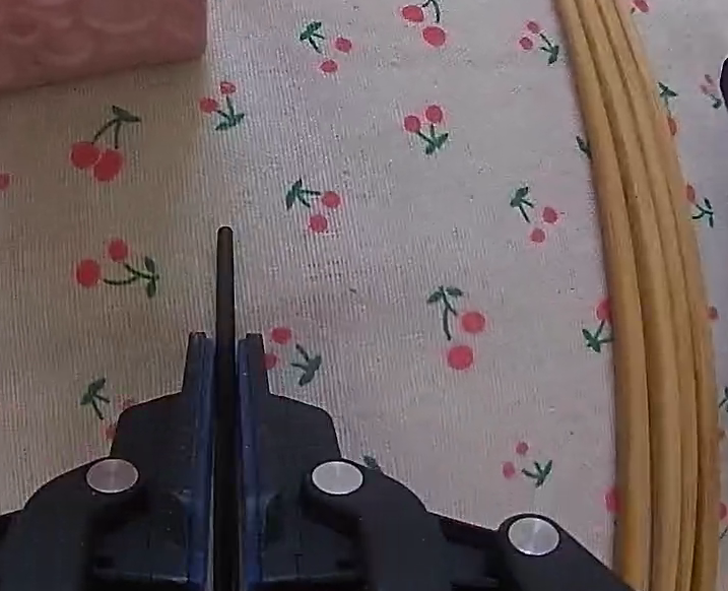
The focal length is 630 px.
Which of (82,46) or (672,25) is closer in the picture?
(82,46)

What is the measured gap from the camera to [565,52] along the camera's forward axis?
15.6cm

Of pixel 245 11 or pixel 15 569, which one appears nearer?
pixel 15 569

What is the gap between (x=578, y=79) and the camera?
0.504 feet

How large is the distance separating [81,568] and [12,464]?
0.225 ft

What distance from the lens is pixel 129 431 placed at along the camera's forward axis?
8.5 cm

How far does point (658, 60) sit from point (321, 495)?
6.33 inches

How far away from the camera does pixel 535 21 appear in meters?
0.16

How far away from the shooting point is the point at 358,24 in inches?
5.67

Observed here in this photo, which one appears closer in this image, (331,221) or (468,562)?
(468,562)

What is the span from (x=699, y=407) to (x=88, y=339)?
0.499ft

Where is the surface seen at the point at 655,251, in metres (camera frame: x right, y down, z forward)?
(0.076, -0.009, 0.150)

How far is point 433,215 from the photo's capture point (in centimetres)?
14.1

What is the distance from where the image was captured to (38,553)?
5.8 centimetres

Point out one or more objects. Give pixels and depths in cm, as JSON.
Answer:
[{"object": "thin black chopstick", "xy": [226, 292], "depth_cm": 12.7}]

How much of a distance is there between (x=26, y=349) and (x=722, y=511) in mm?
185

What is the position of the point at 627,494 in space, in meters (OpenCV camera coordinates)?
(0.067, 0.050, 0.141)

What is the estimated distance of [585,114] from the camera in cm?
15.3
